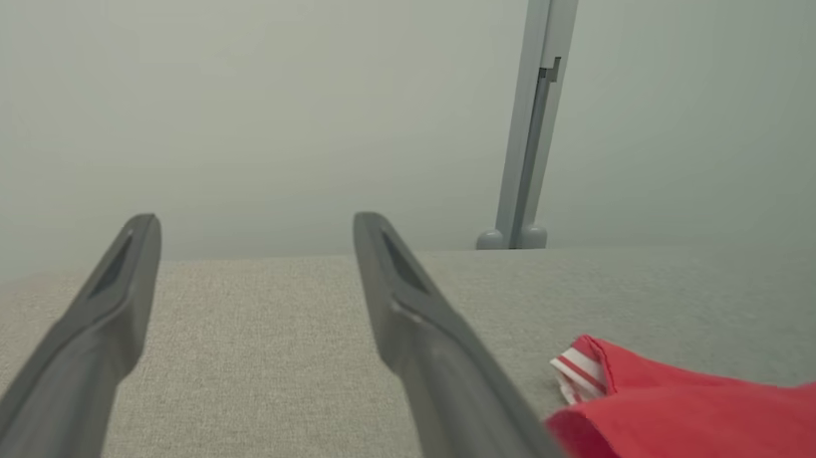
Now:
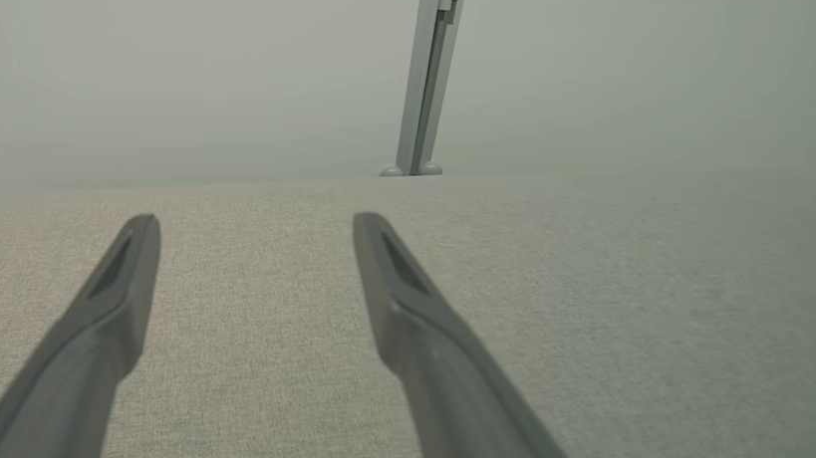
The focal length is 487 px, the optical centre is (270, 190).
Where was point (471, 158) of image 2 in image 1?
[578, 225]
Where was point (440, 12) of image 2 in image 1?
[543, 70]
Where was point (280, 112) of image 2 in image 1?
[372, 177]
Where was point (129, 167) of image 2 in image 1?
[218, 232]
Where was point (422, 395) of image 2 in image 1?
on the gripper
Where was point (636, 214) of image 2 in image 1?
[804, 307]
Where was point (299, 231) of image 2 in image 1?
hidden
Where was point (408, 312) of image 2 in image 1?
on the gripper
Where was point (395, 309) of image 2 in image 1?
on the gripper
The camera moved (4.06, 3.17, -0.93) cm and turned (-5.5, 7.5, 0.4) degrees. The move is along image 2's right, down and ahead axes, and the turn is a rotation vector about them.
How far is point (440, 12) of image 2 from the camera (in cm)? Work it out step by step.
In image 1: (543, 70)
Lens distortion: small
With the camera's turn undone = (543, 70) rotated by (5.5, -7.5, -0.4) degrees = (470, 27)
Parallax in x = 470 - 440 = 30 px
Pixels from centre = 470 - 270 = 200 px
Depth = (focal length * move right - pixels from centre * move ahead) / parallax = (487 * 4.06 - 200 * (-0.93)) / 30 = (1977.22 - (-186)) / 30 = 2163.22 / 30 = 72.1 cm
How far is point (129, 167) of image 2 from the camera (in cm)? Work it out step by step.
In image 1: (218, 232)
Lens distortion: small
With the camera's turn undone = (218, 232) rotated by (5.5, -7.5, -0.4) degrees = (153, 186)
Parallax in x = 153 - 129 = 24 px
Pixels from centre = 153 - 270 = -117 px
Depth = (focal length * move right - pixels from centre * move ahead) / parallax = (487 * 4.06 - (-117) * (-0.93)) / 24 = (1977.22 - 108.81) / 24 = 1868.41 / 24 = 77.9 cm
